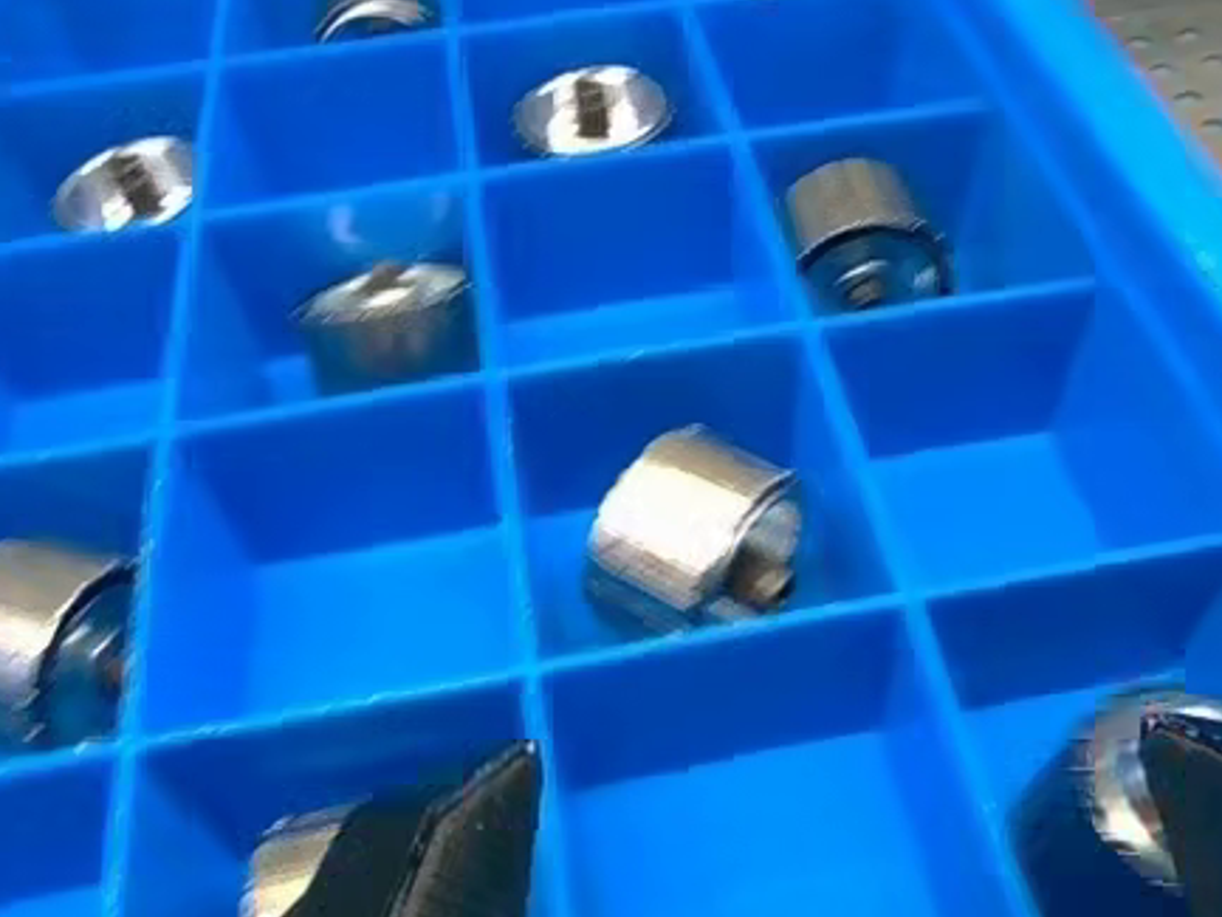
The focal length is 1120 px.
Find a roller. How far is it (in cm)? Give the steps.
Pixel: (692, 523)
Endpoints: (591, 529), (800, 529)
Span in pixels = 800 - 591 = 209 px
Physical span ≈ 3.3 cm
Distance = focal length · physical span / span in pixels = 1120 · 3.3 / 209 = 17.7 cm
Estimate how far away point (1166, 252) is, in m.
0.162
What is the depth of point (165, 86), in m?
0.208
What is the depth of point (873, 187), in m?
0.199
